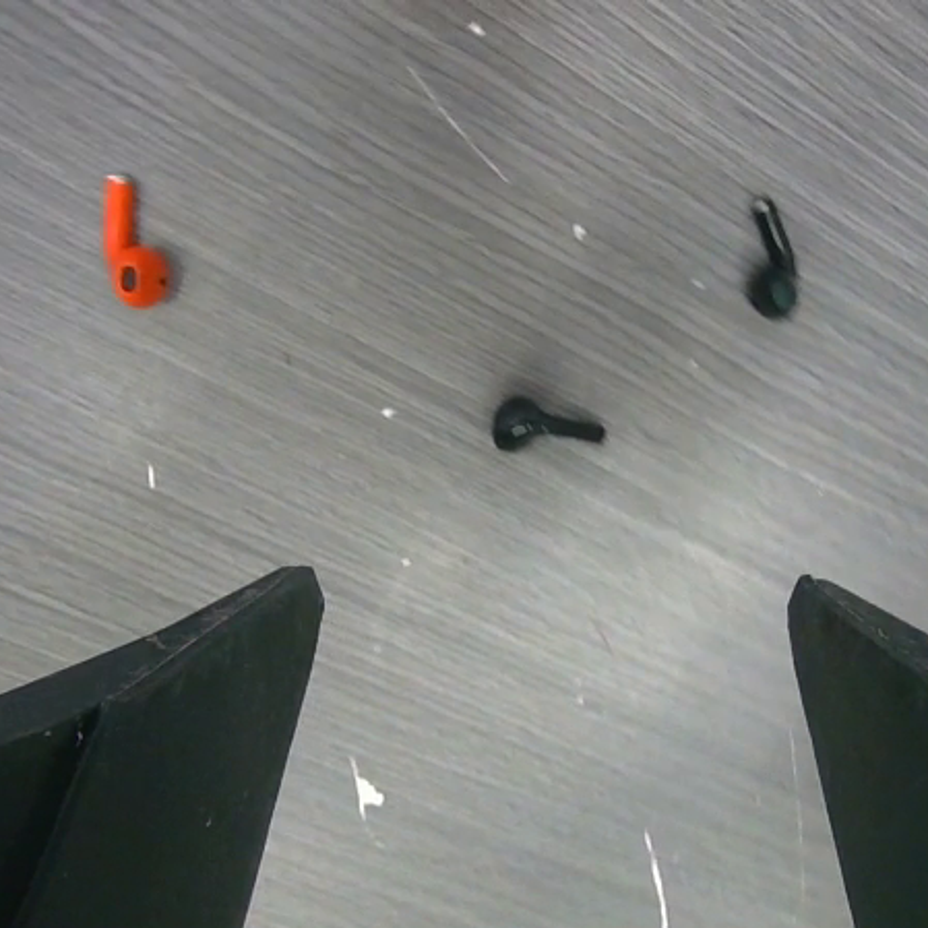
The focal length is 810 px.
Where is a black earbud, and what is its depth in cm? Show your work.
Position in the image: (771, 290)
Edges: (772, 203), (772, 319)
Span in pixels = 319 − 203 = 116 px
Physical span ≈ 3.1 cm
Depth = focal length × physical span / span in pixels = 810 × 3.1 / 116 = 21.6 cm
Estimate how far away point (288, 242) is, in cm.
21.3
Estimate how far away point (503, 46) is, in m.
0.205
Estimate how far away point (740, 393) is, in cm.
23.7
